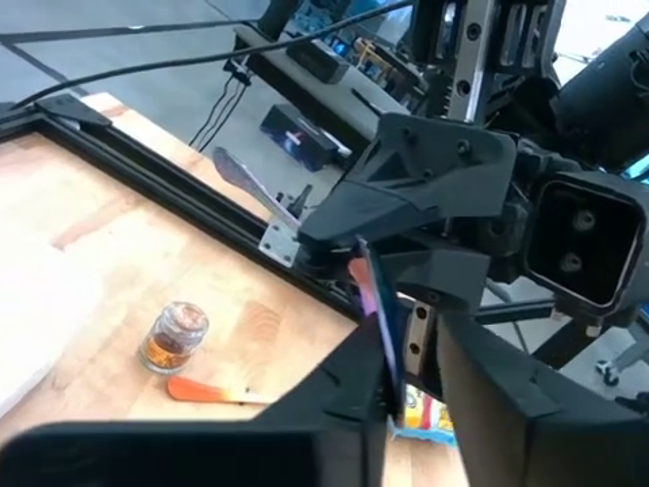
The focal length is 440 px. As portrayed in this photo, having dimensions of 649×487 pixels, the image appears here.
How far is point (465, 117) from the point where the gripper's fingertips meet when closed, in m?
0.098

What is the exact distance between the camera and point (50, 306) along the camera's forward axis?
28.9cm

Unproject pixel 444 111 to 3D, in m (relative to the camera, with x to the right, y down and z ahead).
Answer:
(0.050, -0.055, 0.180)

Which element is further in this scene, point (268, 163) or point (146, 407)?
point (268, 163)

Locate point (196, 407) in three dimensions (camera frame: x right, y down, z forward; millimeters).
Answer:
(-107, 139, 380)

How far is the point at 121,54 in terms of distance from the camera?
111.55 inches

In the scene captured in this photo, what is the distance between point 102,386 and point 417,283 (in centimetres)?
29.5

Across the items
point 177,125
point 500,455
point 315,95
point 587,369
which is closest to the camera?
point 500,455

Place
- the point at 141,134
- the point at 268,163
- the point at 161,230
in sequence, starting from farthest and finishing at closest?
1. the point at 268,163
2. the point at 141,134
3. the point at 161,230

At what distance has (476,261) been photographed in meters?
0.165

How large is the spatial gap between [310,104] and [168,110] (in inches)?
80.27

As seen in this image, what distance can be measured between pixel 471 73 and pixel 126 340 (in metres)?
0.354

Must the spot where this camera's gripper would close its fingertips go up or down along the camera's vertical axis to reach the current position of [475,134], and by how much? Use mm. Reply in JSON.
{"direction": "up", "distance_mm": 60}

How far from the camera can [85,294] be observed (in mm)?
306

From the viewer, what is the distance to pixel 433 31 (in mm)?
178

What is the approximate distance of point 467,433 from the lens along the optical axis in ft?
0.262

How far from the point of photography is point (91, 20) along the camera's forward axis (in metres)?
2.922

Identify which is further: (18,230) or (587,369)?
(587,369)

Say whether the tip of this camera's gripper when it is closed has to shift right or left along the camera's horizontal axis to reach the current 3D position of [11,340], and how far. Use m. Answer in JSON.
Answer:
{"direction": "left", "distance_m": 0.195}

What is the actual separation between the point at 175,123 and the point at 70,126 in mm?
2165

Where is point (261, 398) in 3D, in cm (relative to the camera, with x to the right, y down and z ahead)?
(-5.8, 14.7, 42.1)

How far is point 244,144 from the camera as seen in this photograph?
2.860m

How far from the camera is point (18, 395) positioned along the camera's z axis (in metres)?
0.298

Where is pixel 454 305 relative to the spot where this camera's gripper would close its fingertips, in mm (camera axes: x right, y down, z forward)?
(32, 5, 68)

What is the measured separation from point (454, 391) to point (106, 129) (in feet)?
1.953

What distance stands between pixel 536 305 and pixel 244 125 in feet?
9.141
